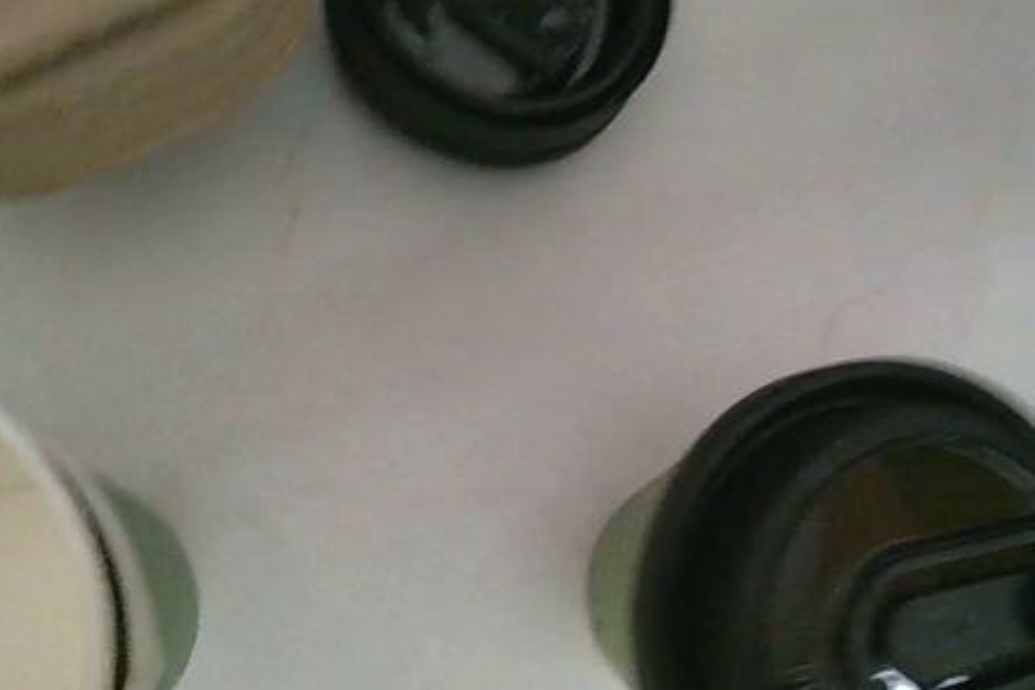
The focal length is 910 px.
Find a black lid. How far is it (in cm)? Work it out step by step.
Location: (496, 15)
Endpoints: (328, 25), (667, 25)
Span in pixels = 667 - 328 = 339 px
Actual span ≈ 8.7 cm
Depth = focal length × actual span / span in pixels = 910 × 8.7 / 339 = 23.4 cm
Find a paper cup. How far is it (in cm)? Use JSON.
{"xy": [26, 601], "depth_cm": 22.7}
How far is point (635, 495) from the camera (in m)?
0.263
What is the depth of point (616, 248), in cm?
27.3
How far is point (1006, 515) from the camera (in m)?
0.143
